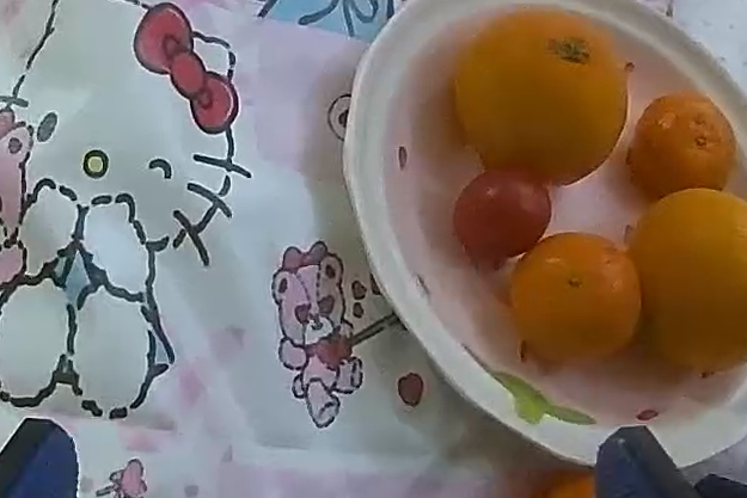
<question>If you cropped rows off the top of the photo one at a time, which of the red tomato at (x=504, y=209) or the orange at (x=538, y=80) would disappear first?</question>
<answer>The orange</answer>
<question>On a crowded shelf, which would be harder to squeeze into a gap, the white plate at (x=404, y=161) or the red tomato at (x=504, y=209)?</question>
<answer>The white plate</answer>
<question>Which should you avoid if you want the larger object, the white plate at (x=404, y=161) or the red tomato at (x=504, y=209)?</question>
<answer>The red tomato</answer>
<question>Suppose the image is mirrored so that its top and bottom trade places. Is the red tomato at (x=504, y=209) then on the left or right side?</question>
<answer>Right</answer>
